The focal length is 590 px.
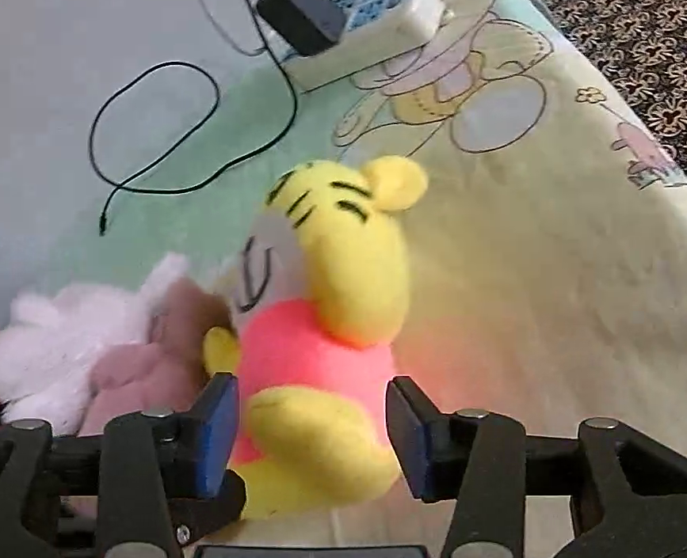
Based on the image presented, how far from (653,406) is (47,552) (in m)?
0.208

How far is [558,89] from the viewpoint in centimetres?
31.4

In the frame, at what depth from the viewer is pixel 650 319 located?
21.6 cm

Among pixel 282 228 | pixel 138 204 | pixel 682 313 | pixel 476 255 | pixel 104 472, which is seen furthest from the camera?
pixel 138 204

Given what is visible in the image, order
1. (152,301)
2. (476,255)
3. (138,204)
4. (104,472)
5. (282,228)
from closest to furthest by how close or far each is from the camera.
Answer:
(104,472) → (282,228) → (476,255) → (152,301) → (138,204)

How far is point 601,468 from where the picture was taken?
0.246 ft

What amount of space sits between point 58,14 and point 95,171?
222 mm

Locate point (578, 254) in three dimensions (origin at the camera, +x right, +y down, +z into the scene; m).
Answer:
(0.107, -0.010, 0.254)

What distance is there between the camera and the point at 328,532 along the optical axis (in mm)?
264

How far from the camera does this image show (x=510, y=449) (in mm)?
85

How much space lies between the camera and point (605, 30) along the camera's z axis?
0.492 meters

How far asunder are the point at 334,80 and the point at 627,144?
0.288 meters

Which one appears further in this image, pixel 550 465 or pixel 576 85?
pixel 576 85

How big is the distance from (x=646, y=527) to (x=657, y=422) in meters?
0.158

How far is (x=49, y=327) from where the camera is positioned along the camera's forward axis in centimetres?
29.4

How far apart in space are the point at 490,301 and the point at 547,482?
191 mm

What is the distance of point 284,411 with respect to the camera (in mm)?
196

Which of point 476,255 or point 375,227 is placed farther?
point 476,255

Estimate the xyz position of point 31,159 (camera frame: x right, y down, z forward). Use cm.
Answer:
(-40.7, -15.2, 68.3)

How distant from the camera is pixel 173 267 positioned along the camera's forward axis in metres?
0.378

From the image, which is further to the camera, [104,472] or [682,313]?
[682,313]

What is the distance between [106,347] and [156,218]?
306mm

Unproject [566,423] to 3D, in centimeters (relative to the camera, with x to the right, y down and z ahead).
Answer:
(8.9, 5.8, 21.9)
